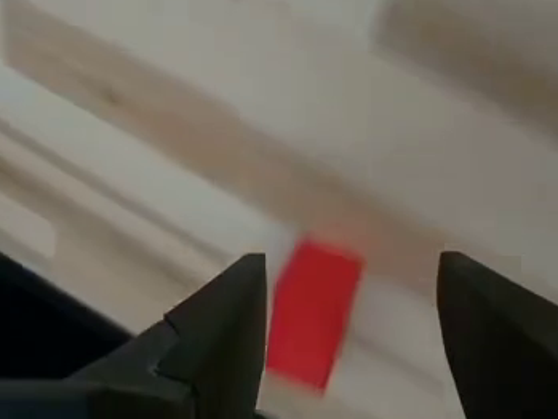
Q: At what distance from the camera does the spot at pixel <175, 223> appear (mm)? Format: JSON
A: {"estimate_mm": 259}
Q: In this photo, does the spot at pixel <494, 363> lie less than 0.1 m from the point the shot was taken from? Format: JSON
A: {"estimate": true}
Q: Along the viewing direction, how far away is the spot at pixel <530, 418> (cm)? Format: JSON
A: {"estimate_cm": 6.9}
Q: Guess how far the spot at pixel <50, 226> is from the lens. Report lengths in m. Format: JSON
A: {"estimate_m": 0.304}
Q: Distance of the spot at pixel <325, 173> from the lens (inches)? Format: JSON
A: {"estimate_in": 8.1}
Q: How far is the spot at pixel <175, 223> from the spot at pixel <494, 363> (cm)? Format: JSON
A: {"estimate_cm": 20.0}
